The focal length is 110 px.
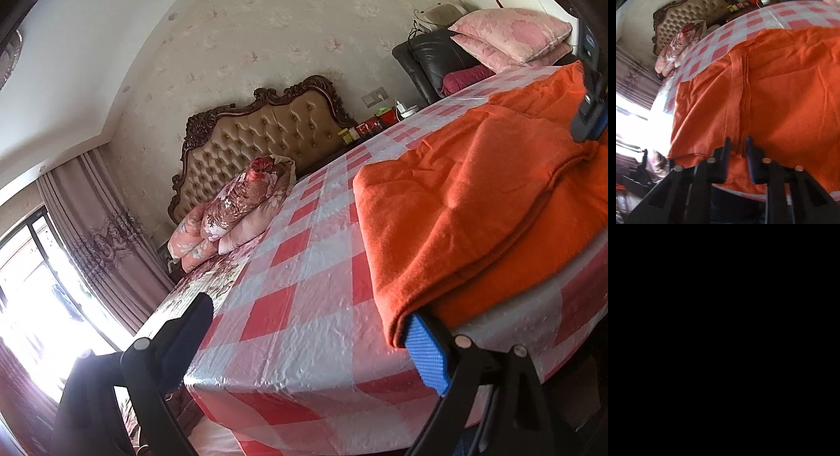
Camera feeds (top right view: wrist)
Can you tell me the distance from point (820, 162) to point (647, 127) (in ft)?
7.180

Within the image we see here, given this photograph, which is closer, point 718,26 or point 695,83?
point 695,83

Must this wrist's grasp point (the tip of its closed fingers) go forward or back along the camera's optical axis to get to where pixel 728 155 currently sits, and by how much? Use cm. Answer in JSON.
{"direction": "back", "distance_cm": 4.4}

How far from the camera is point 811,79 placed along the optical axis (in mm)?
92

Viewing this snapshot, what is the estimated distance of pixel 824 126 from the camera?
0.227ft

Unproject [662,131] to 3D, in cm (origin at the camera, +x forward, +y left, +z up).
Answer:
(33.3, 24.2, -6.6)

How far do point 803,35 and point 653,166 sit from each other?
136.5cm

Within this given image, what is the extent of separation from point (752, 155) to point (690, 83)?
0.789 ft

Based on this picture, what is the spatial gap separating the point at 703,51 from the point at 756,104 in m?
0.364

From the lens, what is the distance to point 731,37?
0.271 metres

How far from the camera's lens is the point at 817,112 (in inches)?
3.05

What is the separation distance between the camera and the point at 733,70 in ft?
0.533

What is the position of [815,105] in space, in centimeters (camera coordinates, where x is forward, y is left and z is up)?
(8.1, -8.7, 0.7)

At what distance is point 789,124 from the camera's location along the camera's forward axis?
9.3 cm

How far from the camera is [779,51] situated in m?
0.131

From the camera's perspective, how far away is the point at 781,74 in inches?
4.67

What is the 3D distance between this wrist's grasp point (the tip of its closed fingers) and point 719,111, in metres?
0.057

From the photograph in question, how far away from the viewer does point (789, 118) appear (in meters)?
0.095

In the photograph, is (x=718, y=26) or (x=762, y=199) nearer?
(x=762, y=199)

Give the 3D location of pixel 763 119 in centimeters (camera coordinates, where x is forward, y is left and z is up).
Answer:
(11.4, -4.0, -0.8)

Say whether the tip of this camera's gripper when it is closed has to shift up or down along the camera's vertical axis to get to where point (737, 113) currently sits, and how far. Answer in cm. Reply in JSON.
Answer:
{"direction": "up", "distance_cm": 3.8}

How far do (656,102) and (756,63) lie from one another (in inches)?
77.40

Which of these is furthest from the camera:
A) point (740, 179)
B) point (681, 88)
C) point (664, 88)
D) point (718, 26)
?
point (664, 88)

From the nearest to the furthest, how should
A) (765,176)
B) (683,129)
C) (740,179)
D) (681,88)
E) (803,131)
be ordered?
(765,176)
(803,131)
(740,179)
(683,129)
(681,88)

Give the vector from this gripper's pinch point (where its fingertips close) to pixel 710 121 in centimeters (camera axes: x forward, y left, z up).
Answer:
(3.1, 4.0, 2.5)

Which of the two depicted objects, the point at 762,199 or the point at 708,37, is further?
the point at 708,37

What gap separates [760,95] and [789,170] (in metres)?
0.093
